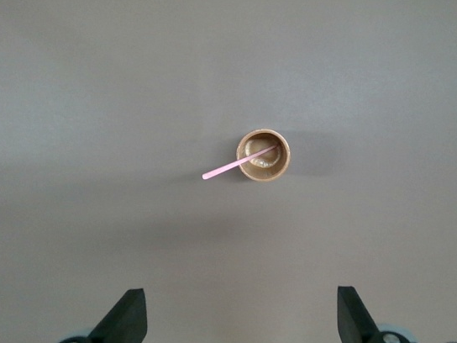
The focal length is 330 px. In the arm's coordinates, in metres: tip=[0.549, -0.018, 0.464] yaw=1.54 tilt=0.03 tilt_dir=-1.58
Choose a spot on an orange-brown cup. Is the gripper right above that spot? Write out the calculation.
Orange-brown cup: at (265, 168)
Going straight down, the gripper lands at: (263, 177)
Offset right in the picture ≈ 0.006 m
Offset up in the picture ≈ 0.022 m
Picture right, in the arm's axes = (cos(yaw), sin(yaw)) = (cos(1.54), sin(1.54)) = (0.031, 1.000)
Picture up, in the arm's axes = (-sin(yaw), cos(yaw)) = (-1.000, 0.031)
Move = offset right * picture right + offset up * picture up = 0.006 * (0.031, 1.000) + 0.022 * (-1.000, 0.031) = (-0.022, 0.007) m
New position = tip + move = (0.549, -0.018) + (-0.022, 0.007) = (0.527, -0.011) m
Length of the move = sqrt((-0.022)^2 + 0.007^2) = 0.023 m
Lined up (within 0.02 m)? 0.023 >= 0.02, so no
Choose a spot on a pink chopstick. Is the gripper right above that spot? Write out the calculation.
Pink chopstick: at (236, 164)
Going straight down, the gripper lands at: (263, 177)
Offset right in the picture ≈ -0.036 m
Offset up in the picture ≈ 0.037 m
Picture right, in the arm's axes = (cos(yaw), sin(yaw)) = (cos(1.54), sin(1.54)) = (0.031, 1.000)
Picture up, in the arm's axes = (-sin(yaw), cos(yaw)) = (-1.000, 0.031)
Move = offset right * picture right + offset up * picture up = -0.036 * (0.031, 1.000) + 0.037 * (-1.000, 0.031) = (-0.038, -0.035) m
New position = tip + move = (0.549, -0.018) + (-0.038, -0.035) = (0.511, -0.053) m
Length of the move = sqrt((-0.038)^2 + (-0.035)^2) = 0.052 m
Lined up (within 0.02 m)? 0.052 >= 0.02, so no
